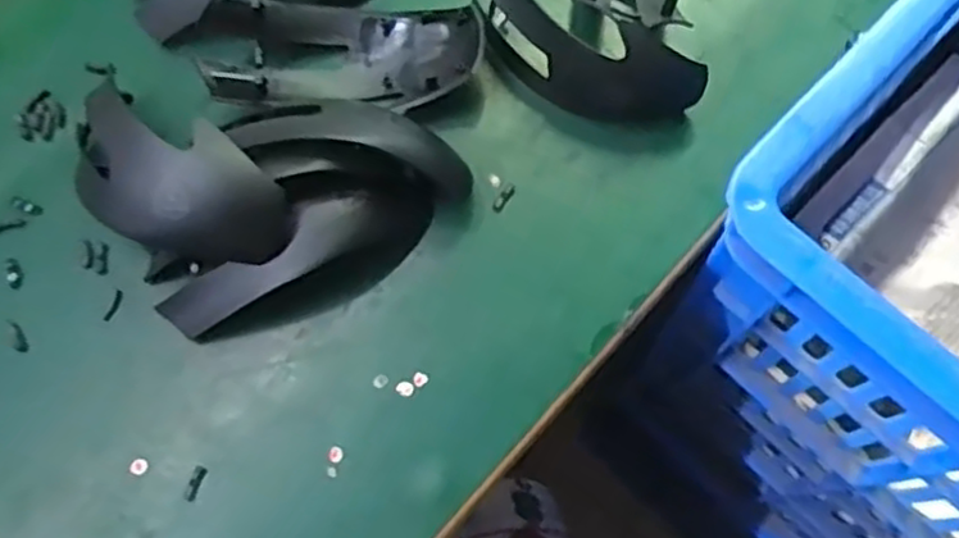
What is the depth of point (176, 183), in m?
0.311
